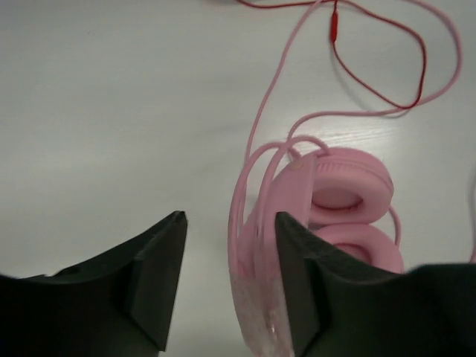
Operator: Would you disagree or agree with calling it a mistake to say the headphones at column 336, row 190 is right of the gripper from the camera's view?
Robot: Disagree
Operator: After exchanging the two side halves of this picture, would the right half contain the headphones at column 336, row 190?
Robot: No
